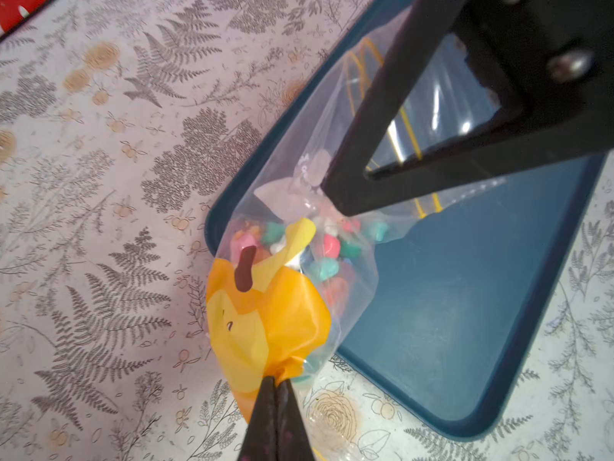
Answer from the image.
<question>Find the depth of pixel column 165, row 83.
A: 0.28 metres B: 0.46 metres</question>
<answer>A</answer>
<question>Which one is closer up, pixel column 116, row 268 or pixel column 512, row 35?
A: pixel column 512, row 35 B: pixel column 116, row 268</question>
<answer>A</answer>
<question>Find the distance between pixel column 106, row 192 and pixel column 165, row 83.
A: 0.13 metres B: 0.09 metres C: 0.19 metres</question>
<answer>A</answer>
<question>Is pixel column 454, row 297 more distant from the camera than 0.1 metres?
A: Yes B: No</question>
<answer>A</answer>
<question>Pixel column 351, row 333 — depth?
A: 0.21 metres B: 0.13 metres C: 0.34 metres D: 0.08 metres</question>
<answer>A</answer>
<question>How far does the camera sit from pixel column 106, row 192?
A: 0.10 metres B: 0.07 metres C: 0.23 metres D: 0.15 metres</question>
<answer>C</answer>
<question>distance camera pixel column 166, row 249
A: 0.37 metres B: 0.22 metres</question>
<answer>B</answer>
